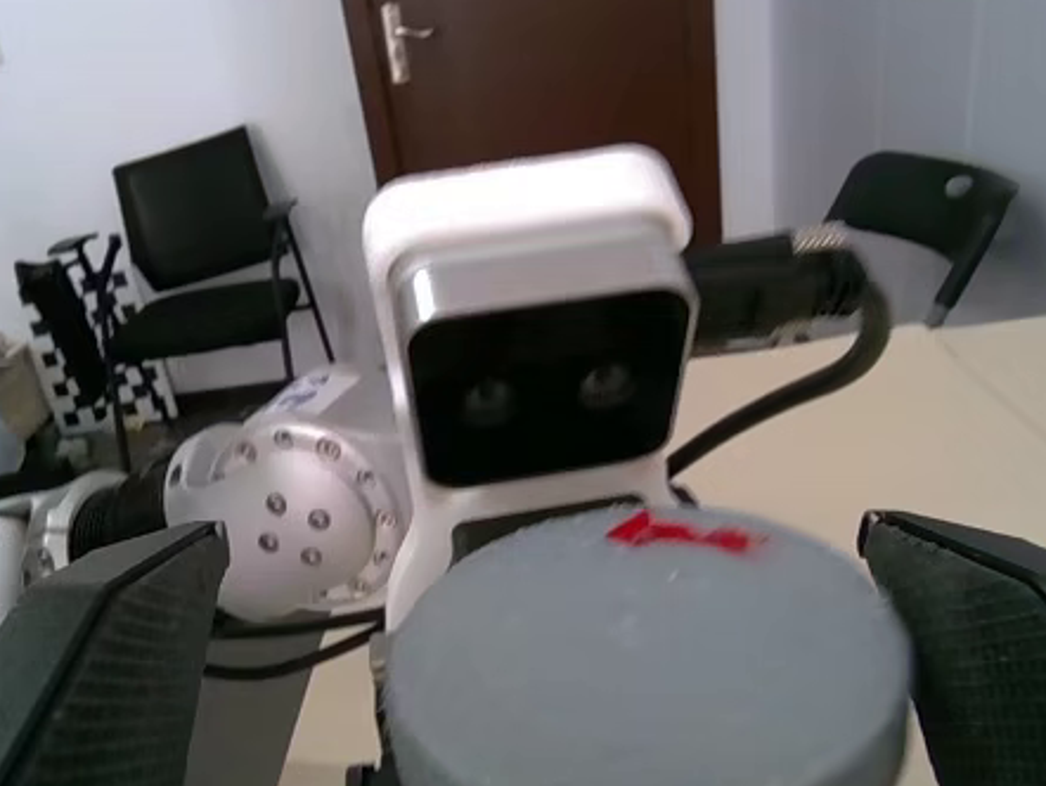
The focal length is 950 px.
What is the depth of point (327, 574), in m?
0.248
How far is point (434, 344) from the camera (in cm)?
12.6
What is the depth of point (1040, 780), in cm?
7.2
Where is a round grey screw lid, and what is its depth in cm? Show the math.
Pixel: (649, 706)
Endpoints: (389, 709), (907, 709)
Apparent size = 907 - 389 = 518 px
Physical size ~ 4.3 cm
Depth = focal length * physical size / apparent size = 950 * 4.3 / 518 = 7.9 cm
